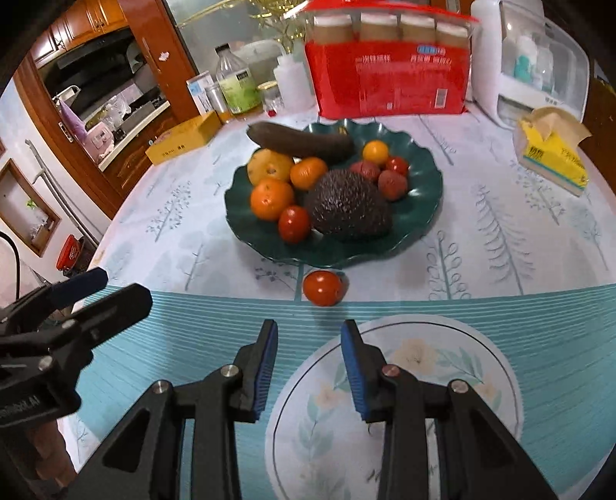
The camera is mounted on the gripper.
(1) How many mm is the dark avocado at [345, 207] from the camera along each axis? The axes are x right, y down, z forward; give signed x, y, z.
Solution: 27, -42, 170
